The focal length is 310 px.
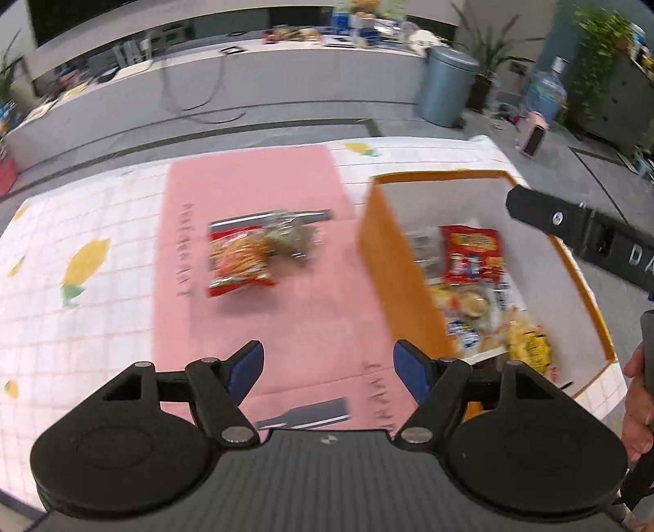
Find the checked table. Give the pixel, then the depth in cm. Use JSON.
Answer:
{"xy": [82, 327], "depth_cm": 31.4}

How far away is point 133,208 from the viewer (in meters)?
0.429

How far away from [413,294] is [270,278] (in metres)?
0.164

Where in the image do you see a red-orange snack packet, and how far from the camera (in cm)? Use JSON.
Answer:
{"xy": [239, 262], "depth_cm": 34.9}

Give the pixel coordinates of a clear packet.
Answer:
[292, 235]

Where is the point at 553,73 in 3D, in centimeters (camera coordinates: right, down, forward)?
(166.0, -148.4, 140.6)

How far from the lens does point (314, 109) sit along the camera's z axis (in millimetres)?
1389

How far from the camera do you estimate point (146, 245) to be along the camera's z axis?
39.3 centimetres

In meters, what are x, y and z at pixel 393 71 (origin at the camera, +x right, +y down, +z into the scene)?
(0.332, -1.049, 1.304)

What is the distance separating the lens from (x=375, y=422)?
0.974 feet

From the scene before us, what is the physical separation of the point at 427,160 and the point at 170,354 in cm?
53.7

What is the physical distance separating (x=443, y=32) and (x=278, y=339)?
199.9 cm

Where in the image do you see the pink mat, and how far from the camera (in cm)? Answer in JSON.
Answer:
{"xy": [262, 311], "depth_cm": 35.0}

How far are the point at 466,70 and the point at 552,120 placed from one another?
122.6cm

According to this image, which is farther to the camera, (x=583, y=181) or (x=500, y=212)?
(x=583, y=181)

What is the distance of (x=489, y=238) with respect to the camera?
403mm

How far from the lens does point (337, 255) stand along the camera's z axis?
404 mm

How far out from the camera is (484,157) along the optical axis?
22.32 inches

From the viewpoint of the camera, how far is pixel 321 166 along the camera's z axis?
50.0cm

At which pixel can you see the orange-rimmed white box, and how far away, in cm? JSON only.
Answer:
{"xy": [482, 197], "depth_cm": 39.7}

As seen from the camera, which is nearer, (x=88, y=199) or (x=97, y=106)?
(x=88, y=199)
